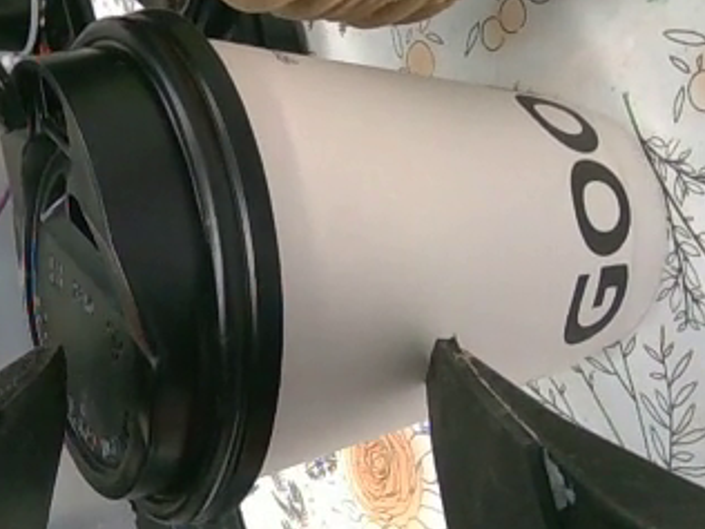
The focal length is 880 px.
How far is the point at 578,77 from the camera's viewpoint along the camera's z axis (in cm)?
21.2

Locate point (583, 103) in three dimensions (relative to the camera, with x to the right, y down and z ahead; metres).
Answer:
(0.053, -0.038, 0.211)

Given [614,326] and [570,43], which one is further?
[570,43]

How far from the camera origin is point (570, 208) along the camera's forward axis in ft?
0.563

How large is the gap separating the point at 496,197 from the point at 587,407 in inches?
3.17

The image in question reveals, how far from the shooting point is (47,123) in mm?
145

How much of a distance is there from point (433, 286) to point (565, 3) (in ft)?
0.323

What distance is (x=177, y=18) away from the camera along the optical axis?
14.4 centimetres

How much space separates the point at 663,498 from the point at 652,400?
12.1 cm

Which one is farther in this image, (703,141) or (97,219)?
(703,141)

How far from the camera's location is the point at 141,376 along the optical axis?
131 millimetres

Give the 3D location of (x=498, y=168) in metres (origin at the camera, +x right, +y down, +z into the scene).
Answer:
(0.026, -0.017, 0.162)

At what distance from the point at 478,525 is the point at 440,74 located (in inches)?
6.16

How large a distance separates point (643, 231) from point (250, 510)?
232 mm

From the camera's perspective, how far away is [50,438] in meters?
0.133

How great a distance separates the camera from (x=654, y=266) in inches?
7.60

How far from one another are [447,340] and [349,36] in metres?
0.158

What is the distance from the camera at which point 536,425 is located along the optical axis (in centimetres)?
10.9

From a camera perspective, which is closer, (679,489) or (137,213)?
(679,489)

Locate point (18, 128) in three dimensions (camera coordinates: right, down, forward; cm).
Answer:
(-5.8, -2.4, 14.7)

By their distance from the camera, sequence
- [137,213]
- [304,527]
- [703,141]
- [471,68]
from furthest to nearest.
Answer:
[304,527] → [471,68] → [703,141] → [137,213]

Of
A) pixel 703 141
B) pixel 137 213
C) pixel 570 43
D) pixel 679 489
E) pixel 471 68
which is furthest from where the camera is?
pixel 471 68

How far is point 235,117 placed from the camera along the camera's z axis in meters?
0.132
